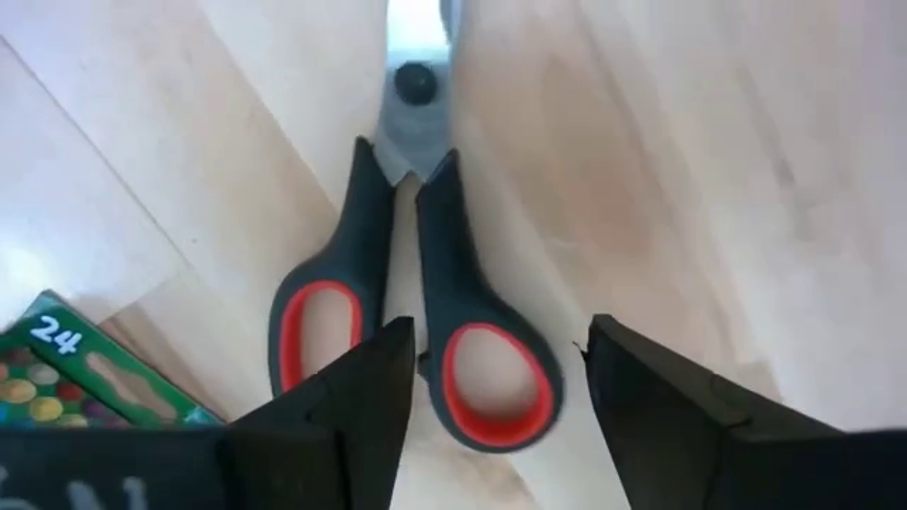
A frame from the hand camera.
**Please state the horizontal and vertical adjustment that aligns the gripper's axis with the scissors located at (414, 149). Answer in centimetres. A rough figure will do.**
You'd move 2 cm to the left and 4 cm up.

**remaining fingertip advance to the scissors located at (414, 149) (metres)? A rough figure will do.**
The scissors located at (414, 149) is 0.03 m ahead.

